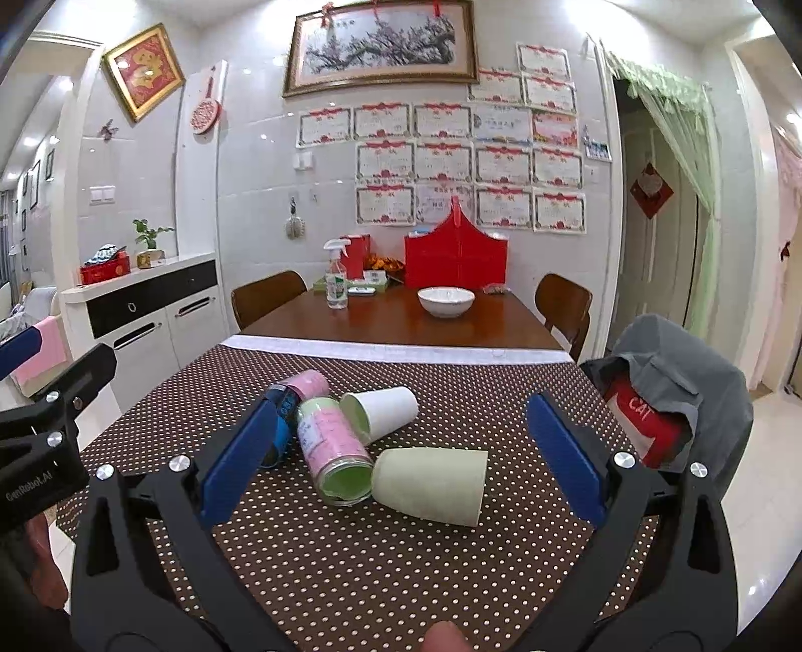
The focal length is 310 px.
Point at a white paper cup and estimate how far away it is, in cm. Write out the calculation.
Location: (384, 409)
Opposite edges: (371, 391), (393, 432)
Size in the image = sqrt((393 - 371)^2 + (432 - 391)^2) = 47 px
Physical size: about 6.1 cm
Depth = focal length * physical size / size in the image = 310 * 6.1 / 47 = 40.2 cm
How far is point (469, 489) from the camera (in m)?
0.230
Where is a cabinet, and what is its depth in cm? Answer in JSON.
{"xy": [145, 311], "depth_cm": 101.2}
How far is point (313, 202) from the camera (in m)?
1.409
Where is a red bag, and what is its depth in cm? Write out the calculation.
Location: (456, 259)
Opposite edges: (404, 243), (507, 243)
Size in the image = 507 - 404 = 103 px
Physical size: about 41.7 cm
Depth = focal length * physical size / size in the image = 310 * 41.7 / 103 = 125.5 cm
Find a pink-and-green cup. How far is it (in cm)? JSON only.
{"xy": [334, 454], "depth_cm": 28.0}
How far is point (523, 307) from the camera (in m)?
0.979
